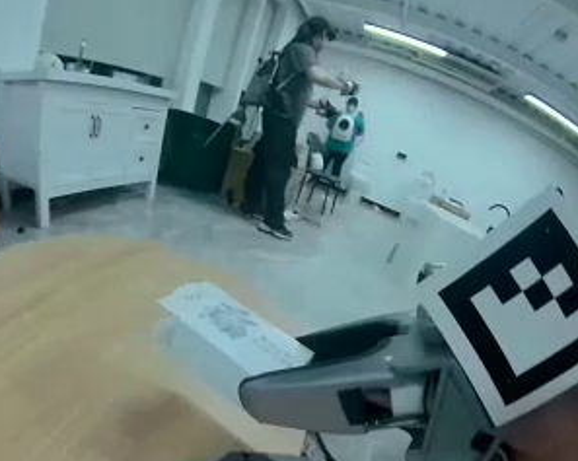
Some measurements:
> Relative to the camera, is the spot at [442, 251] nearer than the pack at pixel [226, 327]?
No
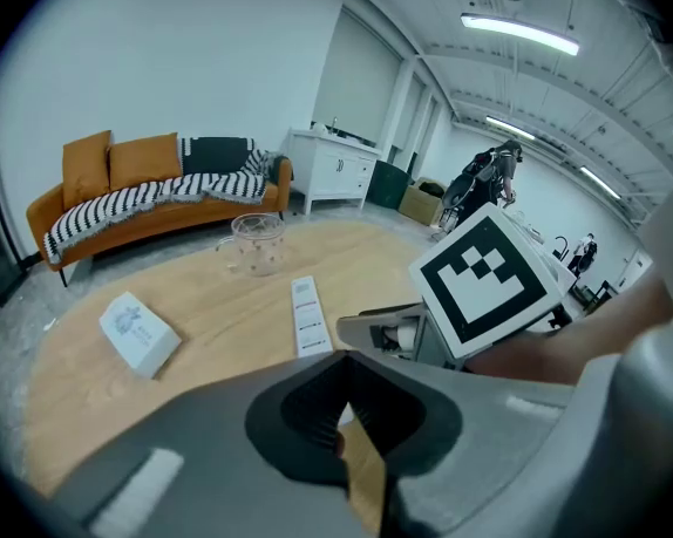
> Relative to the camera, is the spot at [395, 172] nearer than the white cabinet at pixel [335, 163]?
No
